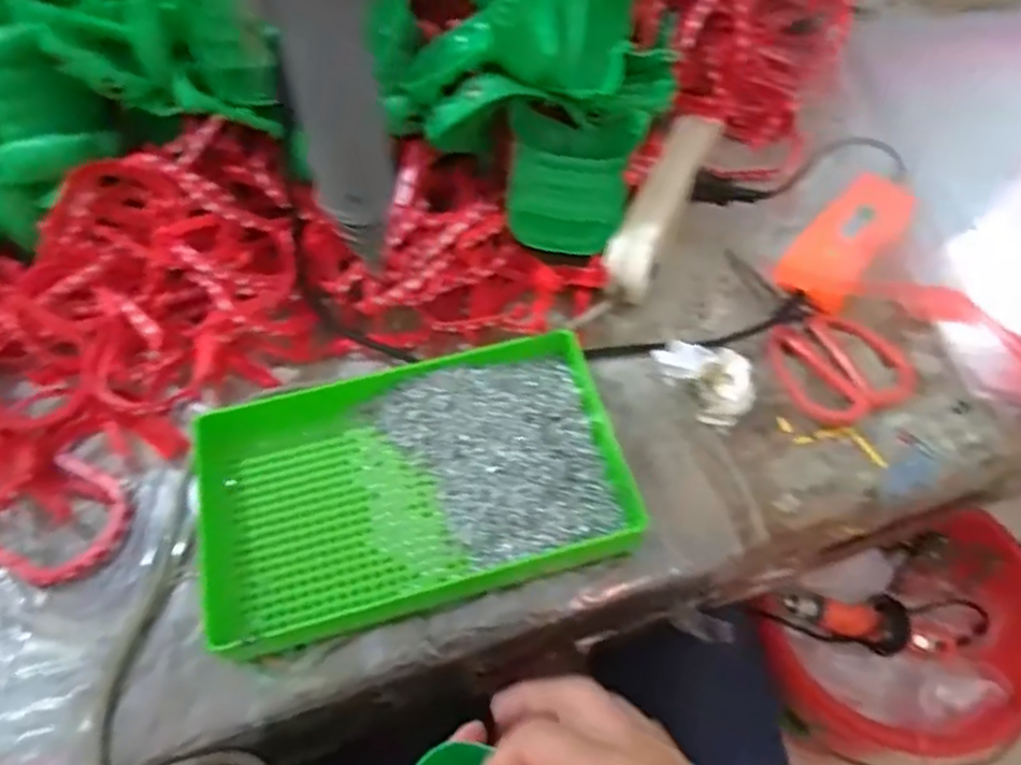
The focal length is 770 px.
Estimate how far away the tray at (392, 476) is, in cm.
46.3
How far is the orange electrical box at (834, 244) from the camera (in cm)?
56.4
